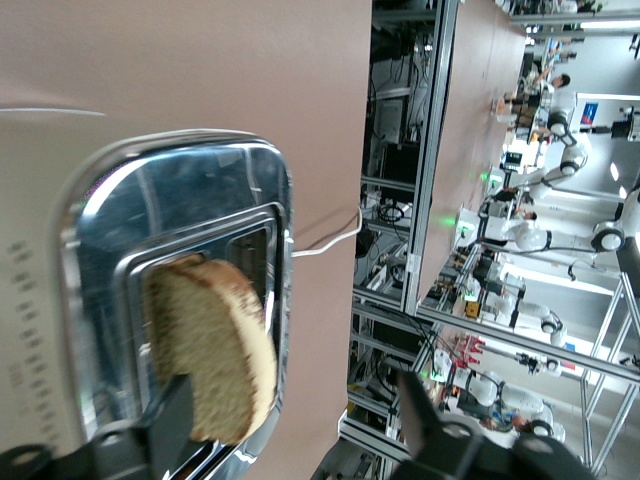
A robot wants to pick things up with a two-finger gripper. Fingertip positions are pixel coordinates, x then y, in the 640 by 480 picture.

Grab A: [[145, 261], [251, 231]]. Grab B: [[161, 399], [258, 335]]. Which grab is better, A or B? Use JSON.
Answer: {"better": "B", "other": "misses"}

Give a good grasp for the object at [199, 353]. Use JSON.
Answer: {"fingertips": [[160, 342], [258, 290]]}

